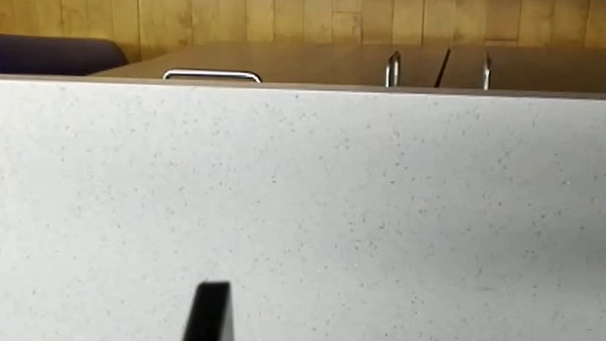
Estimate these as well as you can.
Operator: Tell me how far into the scene point (530, 223) sits, measured from the camera. Report lengths in cm. Roughly is fine. Digits only.
Robot: 57
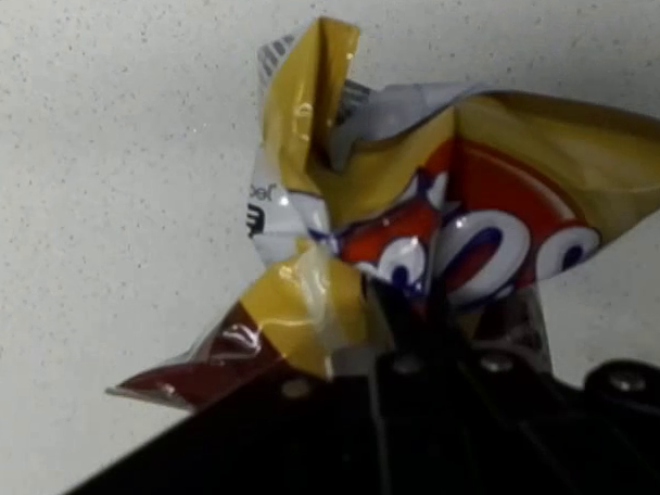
Operator: Tell me how far into the scene point (510, 122) sits, measured from the camera. Report lengths in cm. Roughly is fine. Digits only.
Robot: 16
